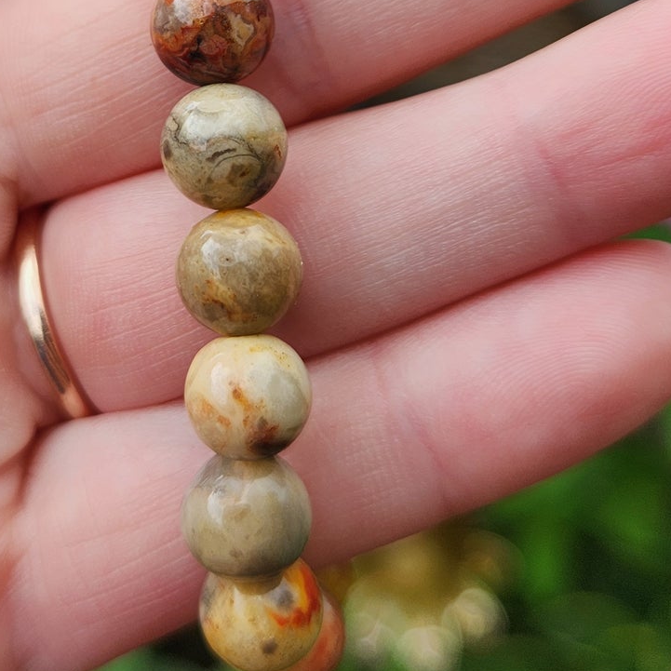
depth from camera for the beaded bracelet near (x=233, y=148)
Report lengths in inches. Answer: 4.5 inches
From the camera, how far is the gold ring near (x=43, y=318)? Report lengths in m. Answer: 0.126 metres
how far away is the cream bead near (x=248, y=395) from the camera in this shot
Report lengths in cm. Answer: 11.2 centimetres
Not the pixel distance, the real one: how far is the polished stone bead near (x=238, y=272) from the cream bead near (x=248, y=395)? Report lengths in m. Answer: 0.008 metres
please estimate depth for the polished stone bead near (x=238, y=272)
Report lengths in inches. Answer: 4.5 inches
